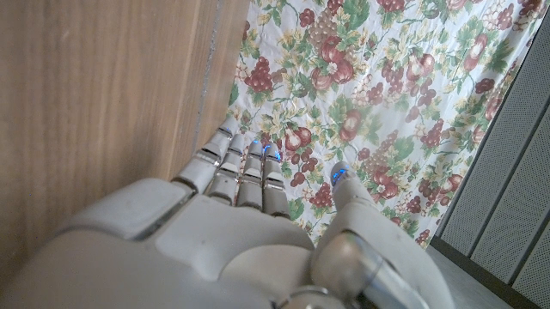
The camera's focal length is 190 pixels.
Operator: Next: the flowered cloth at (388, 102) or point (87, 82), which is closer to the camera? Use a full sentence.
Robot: In this photo, of the flowered cloth at (388, 102) and point (87, 82), the one closer to the camera is point (87, 82).
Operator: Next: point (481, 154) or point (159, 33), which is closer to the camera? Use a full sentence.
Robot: In this photo, of point (481, 154) and point (159, 33), the one closer to the camera is point (159, 33).
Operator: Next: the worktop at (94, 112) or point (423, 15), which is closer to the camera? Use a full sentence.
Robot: In this photo, of the worktop at (94, 112) and point (423, 15), the one closer to the camera is the worktop at (94, 112).
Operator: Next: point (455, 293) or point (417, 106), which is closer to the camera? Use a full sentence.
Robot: In this photo, of point (455, 293) and point (417, 106), the one closer to the camera is point (417, 106).
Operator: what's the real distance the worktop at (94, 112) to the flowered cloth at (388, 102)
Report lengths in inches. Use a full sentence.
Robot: The distance from the worktop at (94, 112) to the flowered cloth at (388, 102) is 26.9 in.
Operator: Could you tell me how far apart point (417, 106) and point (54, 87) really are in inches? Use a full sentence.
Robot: The distance of point (417, 106) from point (54, 87) is about 30.4 in.
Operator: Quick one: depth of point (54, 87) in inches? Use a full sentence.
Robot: The z-distance from the camera to point (54, 87) is 3.7 in.
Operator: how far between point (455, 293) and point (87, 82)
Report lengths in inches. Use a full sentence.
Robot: The real-world distance between point (455, 293) and point (87, 82) is approximately 55.3 in.
